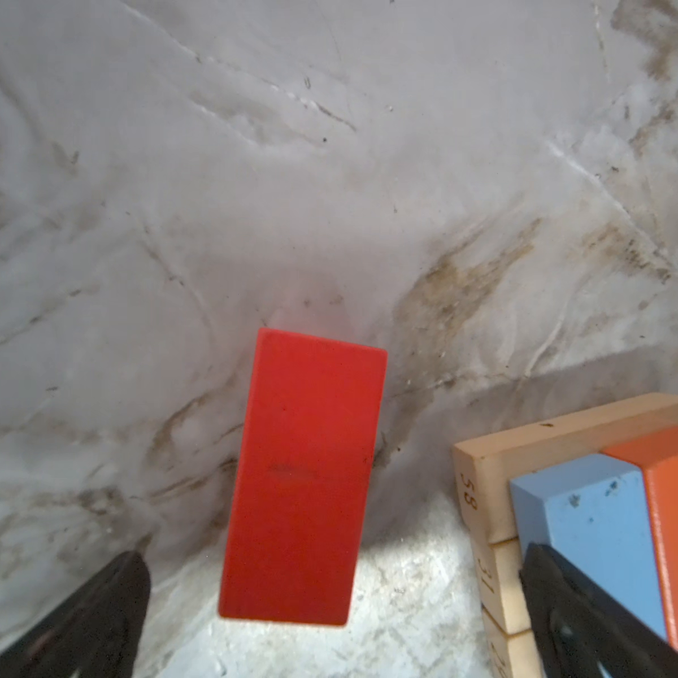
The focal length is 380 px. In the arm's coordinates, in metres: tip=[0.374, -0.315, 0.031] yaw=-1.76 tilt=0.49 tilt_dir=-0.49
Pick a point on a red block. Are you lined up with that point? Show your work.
Red block: at (300, 469)
Going straight down, the gripper lands at: (337, 577)
Error right in the picture ~ -0.009 m
Error up in the picture ~ 0.025 m
Picture right, in the arm's axes = (cos(yaw), sin(yaw)) = (cos(-1.76), sin(-1.76)) = (-0.188, -0.982)
Picture up, in the arm's axes = (-sin(yaw), cos(yaw)) = (0.982, -0.188)
Move = error right * picture right + error up * picture up = -0.009 * (-0.188, -0.982) + 0.025 * (0.982, -0.188) = (0.026, 0.004) m
Target = tip + move = (0.374, -0.315) + (0.026, 0.004) = (0.400, -0.311) m
Length of the move = sqrt(0.026**2 + 0.004**2) = 0.026 m
Lined up (within 0.02 m)? 0.026 >= 0.02, so no
